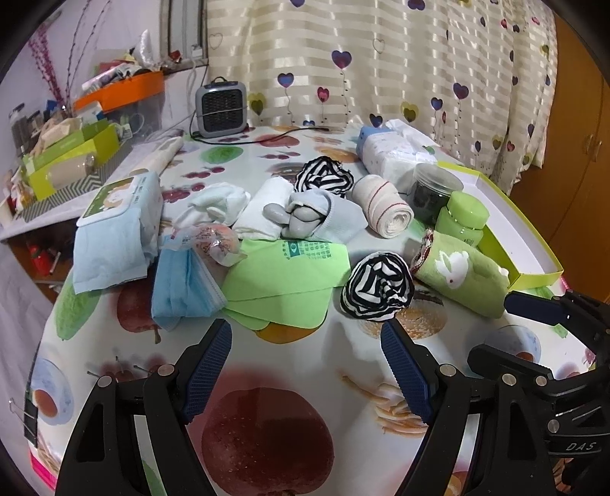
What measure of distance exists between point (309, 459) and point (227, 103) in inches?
23.29

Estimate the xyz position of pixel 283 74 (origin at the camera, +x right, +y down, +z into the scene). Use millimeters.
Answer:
(-59, -507, 498)

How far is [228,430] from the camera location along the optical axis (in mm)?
113

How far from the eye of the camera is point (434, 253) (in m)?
0.185

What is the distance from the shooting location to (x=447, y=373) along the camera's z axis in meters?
0.067

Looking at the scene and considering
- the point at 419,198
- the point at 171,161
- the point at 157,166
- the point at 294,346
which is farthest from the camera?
the point at 171,161

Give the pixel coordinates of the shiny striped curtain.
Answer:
(400,64)

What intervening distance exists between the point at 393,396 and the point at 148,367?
0.177m

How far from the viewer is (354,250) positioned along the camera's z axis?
0.229 metres

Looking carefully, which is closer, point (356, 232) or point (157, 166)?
point (356, 232)

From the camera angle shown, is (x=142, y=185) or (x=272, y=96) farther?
(x=272, y=96)

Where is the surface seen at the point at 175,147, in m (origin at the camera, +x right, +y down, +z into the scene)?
(-0.265, -0.228, 0.391)

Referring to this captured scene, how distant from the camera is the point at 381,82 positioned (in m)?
0.545

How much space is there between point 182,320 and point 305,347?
3.88 inches

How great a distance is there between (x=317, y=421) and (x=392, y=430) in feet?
0.165

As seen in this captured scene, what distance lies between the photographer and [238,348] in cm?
15.4

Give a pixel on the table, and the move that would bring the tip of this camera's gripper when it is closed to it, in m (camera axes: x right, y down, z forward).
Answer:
[289,366], offset (-0.010, 0.038, 0.017)

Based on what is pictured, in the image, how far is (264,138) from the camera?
0.458 metres

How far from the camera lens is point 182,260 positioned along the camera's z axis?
166mm
